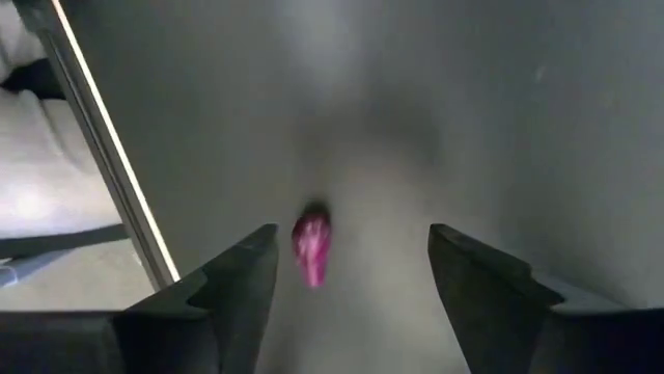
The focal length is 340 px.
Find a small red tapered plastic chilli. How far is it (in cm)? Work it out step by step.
Pixel: (312, 230)
Edges: (294, 250), (328, 250)
Apparent size = 328 - 294 = 34 px
True size ≈ 2.3 cm
Depth = focal length × true size / apparent size = 340 × 2.3 / 34 = 23.0 cm
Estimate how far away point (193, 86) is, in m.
0.228
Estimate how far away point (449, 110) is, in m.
0.212
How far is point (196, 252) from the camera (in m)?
0.259
